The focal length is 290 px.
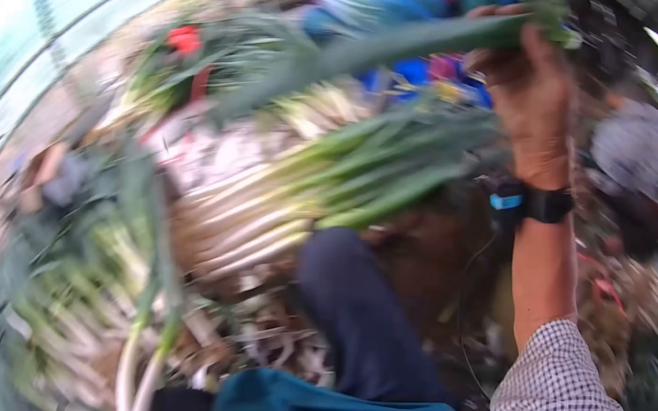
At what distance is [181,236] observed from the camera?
1.864 ft

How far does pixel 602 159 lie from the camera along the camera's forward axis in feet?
2.591

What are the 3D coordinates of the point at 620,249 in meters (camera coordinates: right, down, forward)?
(1.671, 0.192, 0.980)

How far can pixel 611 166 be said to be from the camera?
2.364ft

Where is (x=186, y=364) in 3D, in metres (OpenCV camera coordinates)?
(-0.402, 0.412, 0.617)

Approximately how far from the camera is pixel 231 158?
1.069 metres

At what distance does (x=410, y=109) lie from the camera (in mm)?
780

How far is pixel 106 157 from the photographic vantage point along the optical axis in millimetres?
915

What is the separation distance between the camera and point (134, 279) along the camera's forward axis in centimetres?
69.2

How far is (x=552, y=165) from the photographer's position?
0.692ft

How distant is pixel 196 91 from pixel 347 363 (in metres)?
1.215

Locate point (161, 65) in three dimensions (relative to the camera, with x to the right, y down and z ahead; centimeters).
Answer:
(-85.6, -72.5, 113.8)

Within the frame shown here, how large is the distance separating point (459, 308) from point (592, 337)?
1.499 ft

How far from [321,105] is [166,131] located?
0.673 metres

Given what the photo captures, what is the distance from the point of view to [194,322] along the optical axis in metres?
0.669
